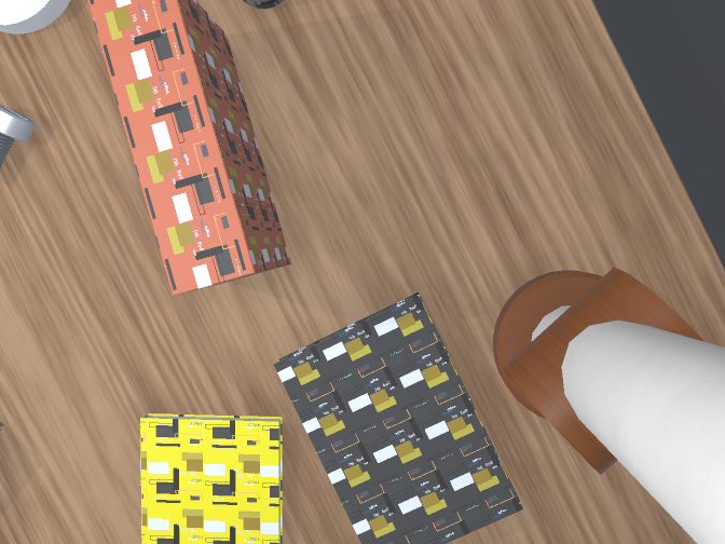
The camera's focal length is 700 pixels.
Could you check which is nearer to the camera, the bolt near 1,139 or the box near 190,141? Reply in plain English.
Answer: The nearer one is the box.
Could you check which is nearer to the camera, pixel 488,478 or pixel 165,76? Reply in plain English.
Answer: The nearer one is pixel 165,76.
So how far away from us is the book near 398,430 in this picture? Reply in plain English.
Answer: About 61.3 cm from the camera.
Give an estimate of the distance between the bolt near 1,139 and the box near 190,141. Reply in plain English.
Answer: 25.1 cm or so.
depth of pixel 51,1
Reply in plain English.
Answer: Maybe 61.2 cm.
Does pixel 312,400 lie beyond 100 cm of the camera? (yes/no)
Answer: No
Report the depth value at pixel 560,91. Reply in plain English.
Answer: It's about 61.7 cm away.
